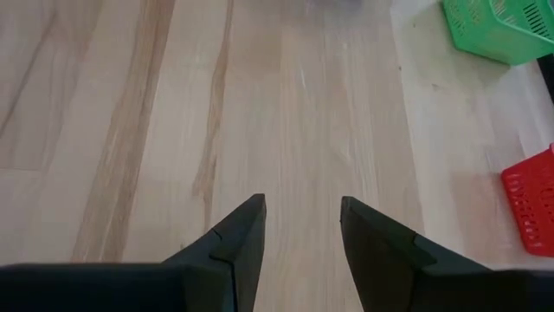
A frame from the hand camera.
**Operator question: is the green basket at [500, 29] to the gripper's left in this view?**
Nope

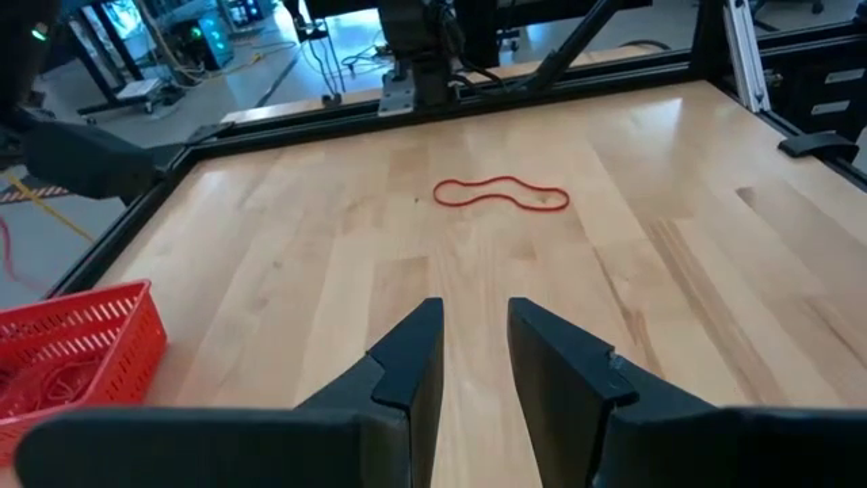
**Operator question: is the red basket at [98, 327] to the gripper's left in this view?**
Yep

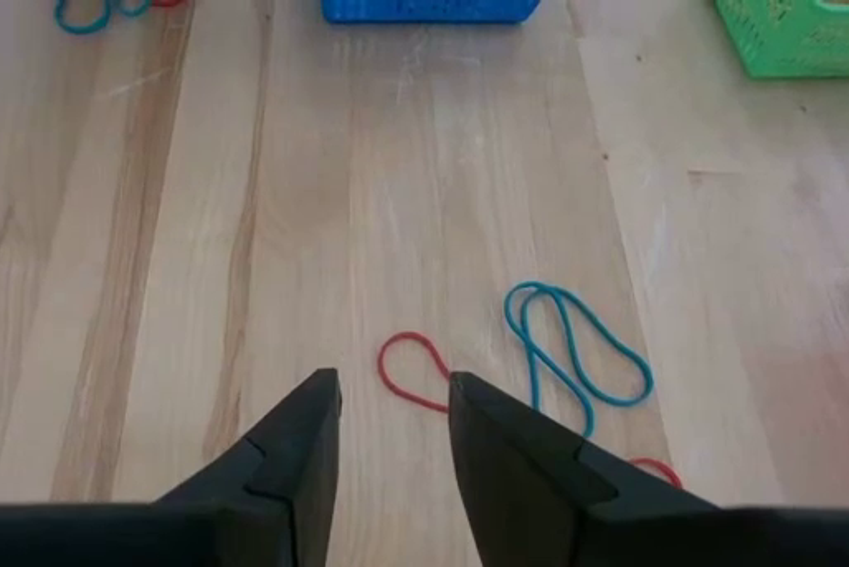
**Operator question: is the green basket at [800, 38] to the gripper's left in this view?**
Nope

